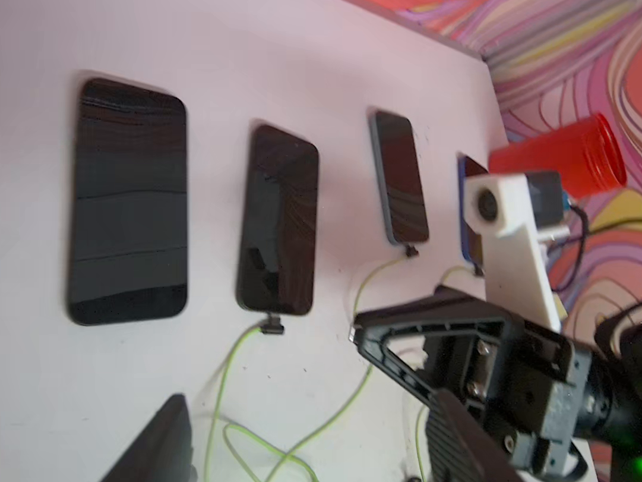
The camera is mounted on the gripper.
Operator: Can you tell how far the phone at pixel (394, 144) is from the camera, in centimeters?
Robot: 46.9 centimeters
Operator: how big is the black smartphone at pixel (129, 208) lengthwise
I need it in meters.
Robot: 0.147 meters
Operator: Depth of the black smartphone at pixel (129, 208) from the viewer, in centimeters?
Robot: 25.8 centimeters
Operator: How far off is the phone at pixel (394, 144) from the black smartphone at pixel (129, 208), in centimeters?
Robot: 31.0 centimeters
